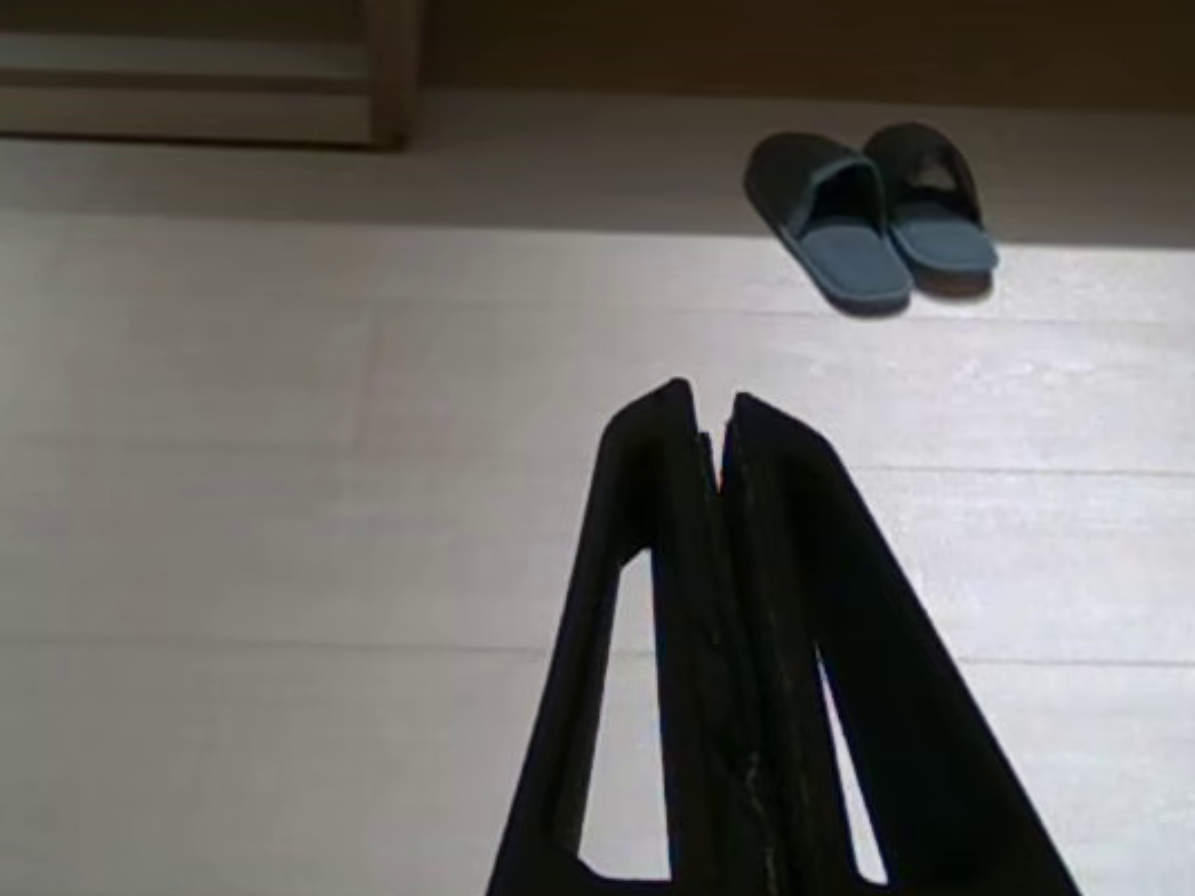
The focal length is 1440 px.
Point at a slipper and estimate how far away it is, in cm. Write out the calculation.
Pixel: (808, 179)
Endpoints: (794, 254), (882, 185)
Apparent size = sqrt((882 - 794)^2 + (254 - 185)^2) = 112 px
Physical size ≈ 10.6 cm
Distance = focal length * physical size / apparent size = 1440 * 10.6 / 112 = 136.3 cm
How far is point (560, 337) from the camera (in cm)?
122.4
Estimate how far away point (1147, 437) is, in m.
1.167
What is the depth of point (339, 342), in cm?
120.3
